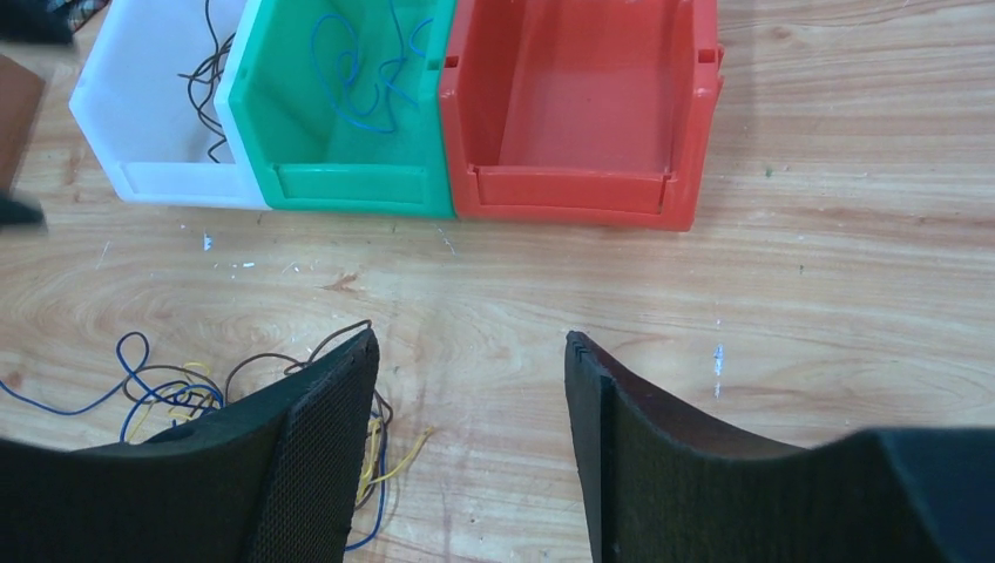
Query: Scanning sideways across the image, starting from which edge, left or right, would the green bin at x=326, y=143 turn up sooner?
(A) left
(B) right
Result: A
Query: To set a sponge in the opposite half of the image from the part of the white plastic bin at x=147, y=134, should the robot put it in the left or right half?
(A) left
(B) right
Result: B
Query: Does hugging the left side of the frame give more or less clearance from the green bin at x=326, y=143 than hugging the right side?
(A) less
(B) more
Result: A
